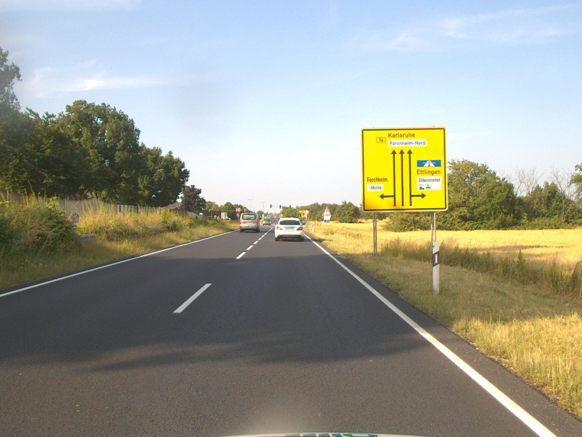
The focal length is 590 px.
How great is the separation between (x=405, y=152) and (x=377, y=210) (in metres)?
2.52

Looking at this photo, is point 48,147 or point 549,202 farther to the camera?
point 549,202

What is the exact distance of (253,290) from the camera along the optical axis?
12.1m

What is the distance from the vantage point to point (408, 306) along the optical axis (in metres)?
10.1

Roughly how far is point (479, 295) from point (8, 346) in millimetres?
8440

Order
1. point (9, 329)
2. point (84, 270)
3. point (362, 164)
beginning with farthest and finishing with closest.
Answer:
point (362, 164) > point (84, 270) > point (9, 329)

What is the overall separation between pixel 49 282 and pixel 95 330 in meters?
6.05

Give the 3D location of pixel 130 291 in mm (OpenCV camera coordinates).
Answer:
(-3229, 1392, 11848)

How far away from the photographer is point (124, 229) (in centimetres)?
2695

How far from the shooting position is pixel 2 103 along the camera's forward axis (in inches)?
1900

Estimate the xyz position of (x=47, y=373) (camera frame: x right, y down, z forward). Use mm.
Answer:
(-2343, 1421, 5706)

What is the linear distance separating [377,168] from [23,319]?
56.0ft

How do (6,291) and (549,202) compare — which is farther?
(549,202)

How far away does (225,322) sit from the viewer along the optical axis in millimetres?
8612

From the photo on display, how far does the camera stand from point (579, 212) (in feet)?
222

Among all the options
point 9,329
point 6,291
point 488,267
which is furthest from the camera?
point 488,267

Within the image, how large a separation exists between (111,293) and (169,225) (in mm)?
30325

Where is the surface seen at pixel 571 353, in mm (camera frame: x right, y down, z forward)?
(3239, 1484, 6725)

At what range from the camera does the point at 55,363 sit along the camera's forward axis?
5.98 m

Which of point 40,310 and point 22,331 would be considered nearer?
point 22,331

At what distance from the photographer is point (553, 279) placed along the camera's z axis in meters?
15.4

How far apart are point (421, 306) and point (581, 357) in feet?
12.5

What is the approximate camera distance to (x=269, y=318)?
8886mm
